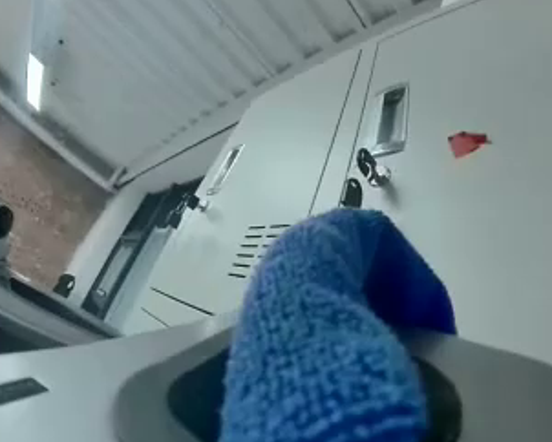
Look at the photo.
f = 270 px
Query: Guess how far the point at <61, 117> is from the lens.
Result: 3.11 m.
Query: Not the pixel distance, the real one: how far is the point at <203, 338> from the point at <348, 170>?
Result: 0.21 m.
Query: Estimate depth: the point at <295, 46>.
Result: 1.46 m.
Query: How far away from the viewer does the point at <121, 304> sit?
Result: 2.55 m.
Query: Say which is more distant from the camera: the point at <203, 338> or the point at <306, 53>.
Result: The point at <306, 53>.
Query: how far away is the point at <348, 170> from the camera in this shot
Result: 0.25 m.
